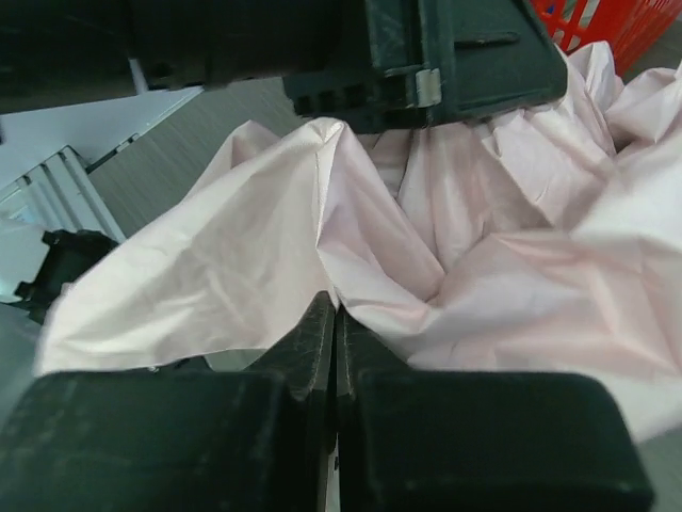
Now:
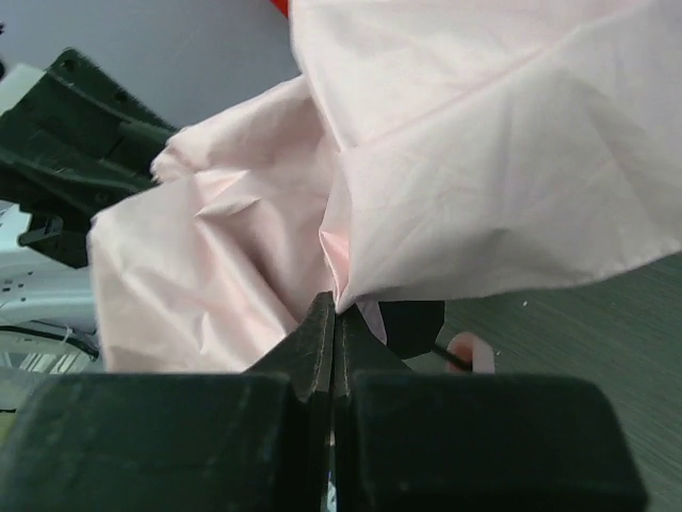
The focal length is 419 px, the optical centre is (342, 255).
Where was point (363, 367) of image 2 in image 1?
on the gripper
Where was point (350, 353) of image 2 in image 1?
on the gripper
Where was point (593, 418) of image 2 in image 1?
on the gripper
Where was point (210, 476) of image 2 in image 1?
on the gripper
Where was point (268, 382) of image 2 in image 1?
on the gripper
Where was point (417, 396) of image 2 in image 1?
on the gripper
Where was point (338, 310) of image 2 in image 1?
on the gripper
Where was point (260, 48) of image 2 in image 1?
out of view
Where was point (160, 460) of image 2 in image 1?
on the gripper
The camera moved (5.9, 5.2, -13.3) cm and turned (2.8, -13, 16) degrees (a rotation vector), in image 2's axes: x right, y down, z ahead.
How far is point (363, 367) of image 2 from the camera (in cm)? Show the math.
Match in image 1: it moves with the camera, so can't triangulate
Depth: about 8.5 cm
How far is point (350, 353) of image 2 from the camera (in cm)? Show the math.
Match in image 1: it moves with the camera, so can't triangulate
Depth: about 9.2 cm
